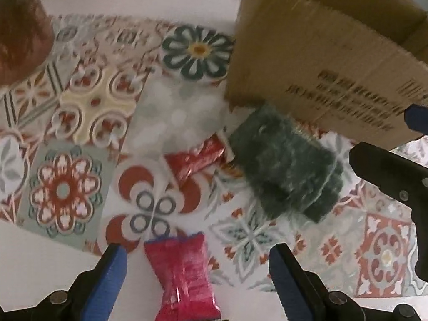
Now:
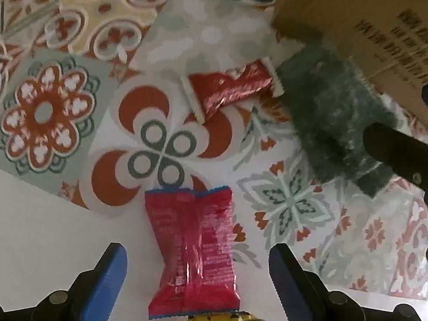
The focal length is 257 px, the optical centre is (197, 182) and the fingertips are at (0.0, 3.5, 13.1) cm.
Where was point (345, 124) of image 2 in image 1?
[285, 172]
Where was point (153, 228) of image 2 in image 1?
[152, 266]
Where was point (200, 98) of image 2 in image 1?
[174, 171]
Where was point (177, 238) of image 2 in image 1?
[169, 271]
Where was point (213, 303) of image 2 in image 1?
[200, 314]
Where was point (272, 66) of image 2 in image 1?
[224, 138]
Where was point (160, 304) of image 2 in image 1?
[162, 318]
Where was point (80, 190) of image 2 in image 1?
[98, 245]
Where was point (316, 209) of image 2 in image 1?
[273, 239]
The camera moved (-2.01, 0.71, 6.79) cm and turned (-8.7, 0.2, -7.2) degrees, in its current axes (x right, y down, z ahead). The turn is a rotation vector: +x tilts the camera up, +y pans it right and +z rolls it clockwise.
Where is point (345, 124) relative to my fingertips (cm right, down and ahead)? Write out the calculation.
In image 1: (285, 172)
Lens distortion: too large to triangulate
Depth ~ 14.7 cm
Right of the camera ~ 9.8 cm
Down from the camera ~ -3.8 cm
Offset = (right, down, depth) - fingertips = (9.8, -3.8, 14.7) - (0.0, 3.5, 13.1) = (9.8, -7.3, 1.6) cm
Between the fingers? no
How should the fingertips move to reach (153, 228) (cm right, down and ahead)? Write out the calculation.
In image 1: (152, 266)
Lens distortion: small
Corrected for the turn = (152, 266) rotated by (8.7, -0.2, 7.2) degrees = (145, 219)
Shift in y = 219 - 228 = -9 px, too small to triangulate
Depth ~ 14.6 cm
Right of the camera = (x - centre x) * depth / focal length = (153 - 197) * 14.6 / 257 = -2.5 cm
Down from the camera = (y - centre y) * depth / focal length = (228 - 182) * 14.6 / 257 = 2.6 cm
Offset = (right, down, depth) - fingertips = (-2.5, 2.6, 14.6) - (0.0, 3.5, 13.1) = (-2.5, -0.9, 1.5) cm
Between the fingers? no
